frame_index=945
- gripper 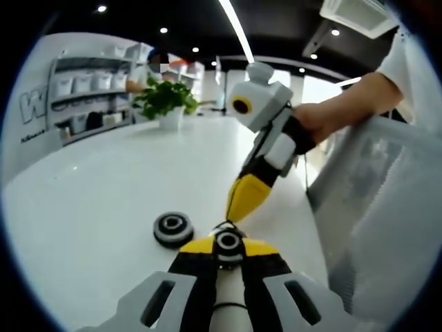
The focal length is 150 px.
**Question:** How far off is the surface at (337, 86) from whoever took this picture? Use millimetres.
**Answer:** 3527 mm

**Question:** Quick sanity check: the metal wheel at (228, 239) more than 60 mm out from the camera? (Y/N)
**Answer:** Y

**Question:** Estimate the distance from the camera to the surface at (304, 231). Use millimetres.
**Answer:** 155 mm

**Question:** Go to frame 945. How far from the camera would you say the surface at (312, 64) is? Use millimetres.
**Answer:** 3043 mm

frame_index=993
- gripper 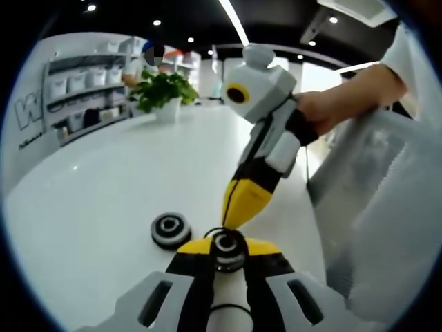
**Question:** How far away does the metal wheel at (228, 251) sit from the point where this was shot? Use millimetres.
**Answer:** 112 mm

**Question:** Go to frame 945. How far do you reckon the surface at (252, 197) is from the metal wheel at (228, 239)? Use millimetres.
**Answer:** 45 mm

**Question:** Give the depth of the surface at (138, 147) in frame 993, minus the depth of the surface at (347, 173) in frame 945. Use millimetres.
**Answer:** 214 mm

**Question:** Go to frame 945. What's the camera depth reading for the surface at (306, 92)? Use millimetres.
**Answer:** 4079 mm

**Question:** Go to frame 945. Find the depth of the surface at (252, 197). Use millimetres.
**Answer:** 131 mm

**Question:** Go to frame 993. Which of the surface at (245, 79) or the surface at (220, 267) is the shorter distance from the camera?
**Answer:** the surface at (220, 267)

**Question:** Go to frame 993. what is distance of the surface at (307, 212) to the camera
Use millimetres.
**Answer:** 178 mm

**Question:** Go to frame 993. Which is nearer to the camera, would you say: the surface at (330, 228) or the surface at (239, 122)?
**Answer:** the surface at (330, 228)

